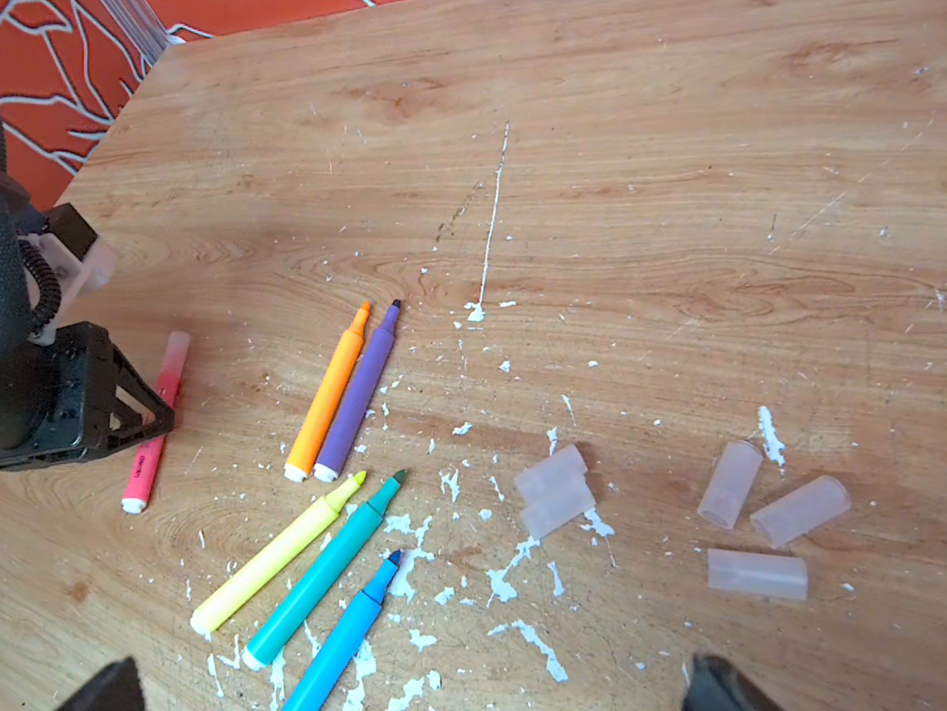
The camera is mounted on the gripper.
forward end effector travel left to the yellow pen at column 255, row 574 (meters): 0.178
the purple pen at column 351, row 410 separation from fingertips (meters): 0.268
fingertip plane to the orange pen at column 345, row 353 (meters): 0.282
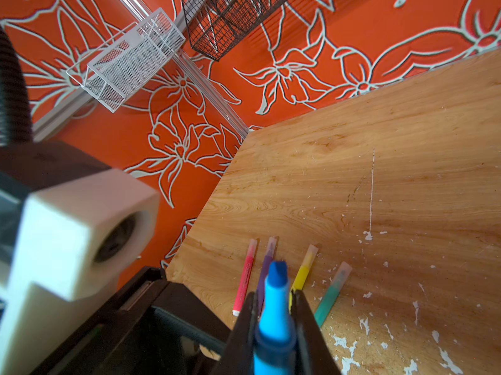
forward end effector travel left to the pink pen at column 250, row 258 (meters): 0.257
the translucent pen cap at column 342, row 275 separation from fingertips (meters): 0.234
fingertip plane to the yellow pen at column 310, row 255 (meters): 0.199
